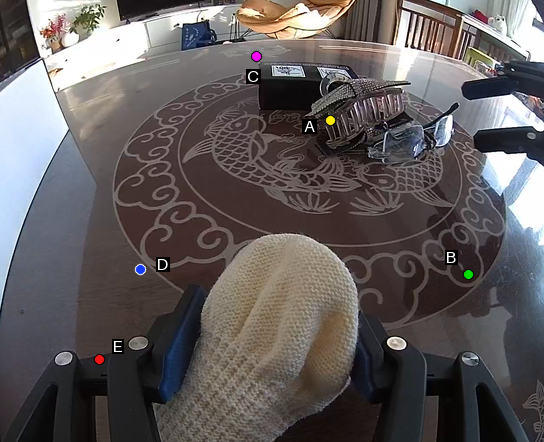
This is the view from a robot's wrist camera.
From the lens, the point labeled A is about 18.6 cm away.
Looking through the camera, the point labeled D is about 13.1 cm away.
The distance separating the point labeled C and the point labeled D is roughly 36.0 cm.
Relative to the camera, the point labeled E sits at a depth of 6.5 cm.
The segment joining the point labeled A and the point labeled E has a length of 19.7 cm.
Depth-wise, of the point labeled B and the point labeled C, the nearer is the point labeled B.
